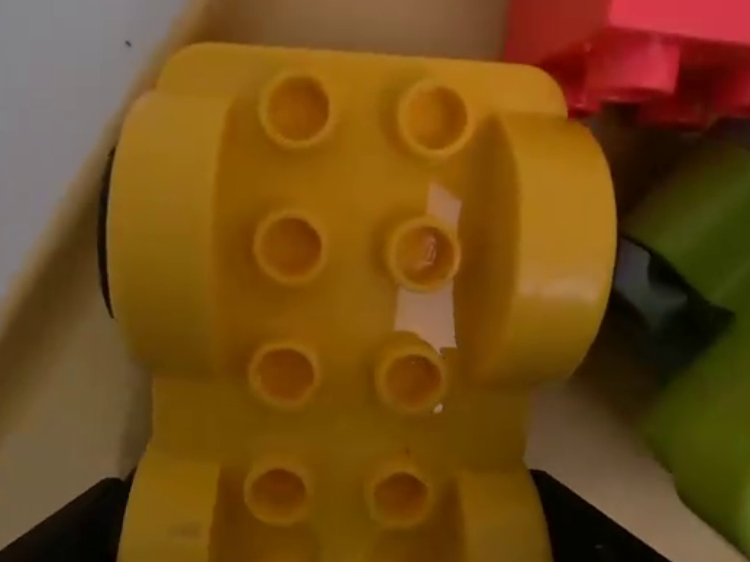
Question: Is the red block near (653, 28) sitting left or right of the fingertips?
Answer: right

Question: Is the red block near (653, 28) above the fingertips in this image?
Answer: yes

